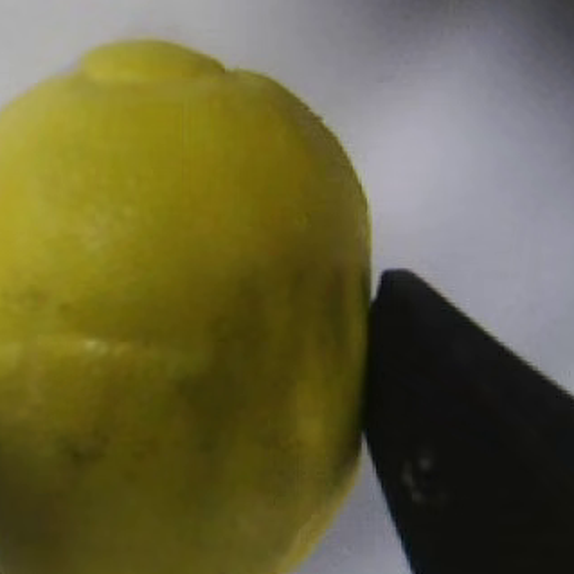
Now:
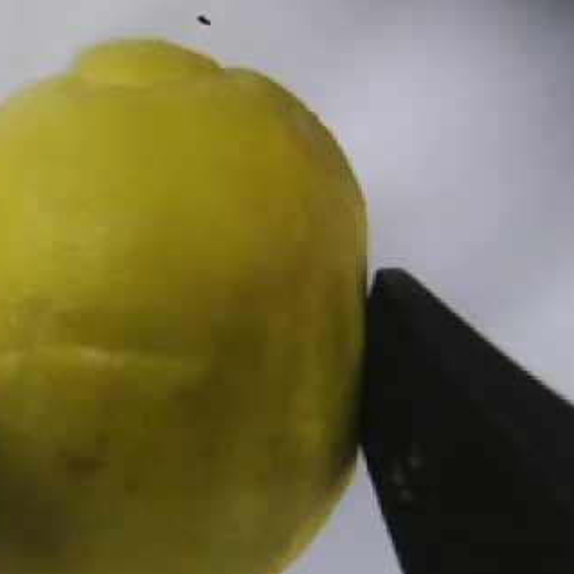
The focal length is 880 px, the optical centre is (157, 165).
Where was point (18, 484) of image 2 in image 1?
moved
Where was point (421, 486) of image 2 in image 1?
on the gripper
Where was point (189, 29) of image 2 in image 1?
hidden
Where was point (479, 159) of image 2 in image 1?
[506, 279]
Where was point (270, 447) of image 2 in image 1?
moved
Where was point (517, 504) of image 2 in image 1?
on the gripper
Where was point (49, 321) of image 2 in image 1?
moved
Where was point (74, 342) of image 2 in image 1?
moved
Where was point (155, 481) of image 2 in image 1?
moved
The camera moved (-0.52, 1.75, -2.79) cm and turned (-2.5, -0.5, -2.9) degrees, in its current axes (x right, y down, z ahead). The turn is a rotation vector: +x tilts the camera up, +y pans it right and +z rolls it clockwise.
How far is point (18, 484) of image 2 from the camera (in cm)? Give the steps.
Match in image 1: it moved, so can't triangulate
Depth by eye ≈ 10.1 cm
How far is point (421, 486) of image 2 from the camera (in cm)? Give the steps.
Match in image 1: it moves with the camera, so can't triangulate
Depth by eye ≈ 9.7 cm
